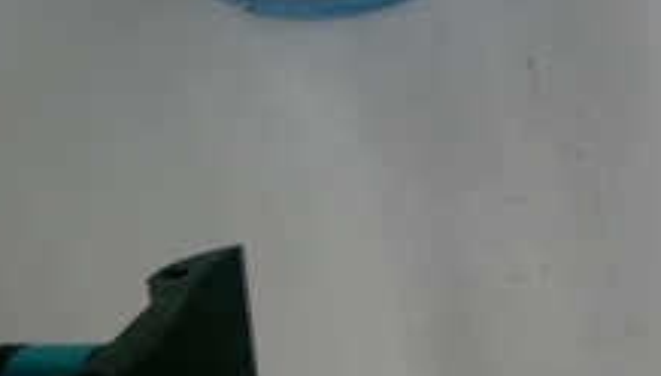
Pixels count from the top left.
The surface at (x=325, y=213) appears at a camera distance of 23 cm.
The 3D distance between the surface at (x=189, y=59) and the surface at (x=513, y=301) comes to 13 cm.
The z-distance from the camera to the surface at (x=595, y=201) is 22 cm.
